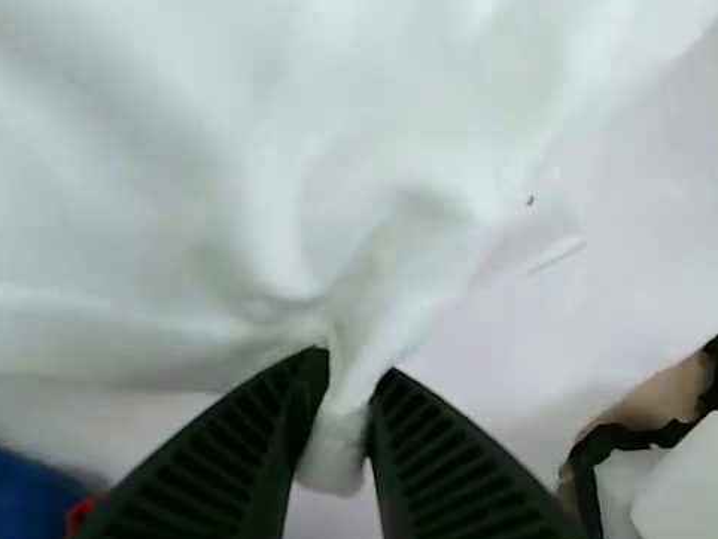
[request] How far away does point (x=329, y=63) sit from the point where this was shot?
[reply] 14.0 centimeters.
[request] Between point (x=481, y=237) and point (x=410, y=478), which is at greater depth?
[reply] Point (x=481, y=237).
[request] Guess how far point (x=70, y=501) is from the lens.
[reply] 15.4 centimeters.
[request] Let me know the depth of point (x=638, y=268).
[reply] 17.4 centimeters.
